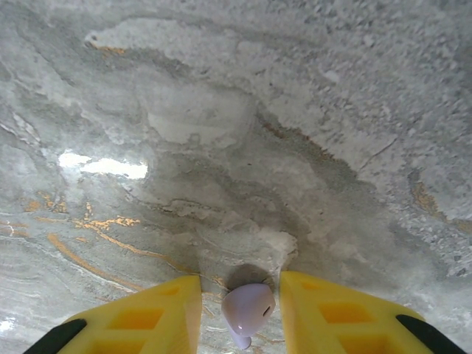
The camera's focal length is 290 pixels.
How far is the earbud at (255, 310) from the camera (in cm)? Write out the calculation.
Actual size ≈ 1.7 cm
Opposite edges: (227, 325), (274, 301)
Size in pixels = √((274 − 227)² + (325 − 301)²) = 53 px
Depth = focal length × actual size / size in pixels = 290 × 1.7 / 53 = 9.3 cm
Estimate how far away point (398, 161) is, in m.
0.070
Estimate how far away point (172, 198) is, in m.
0.078
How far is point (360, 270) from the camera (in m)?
0.089
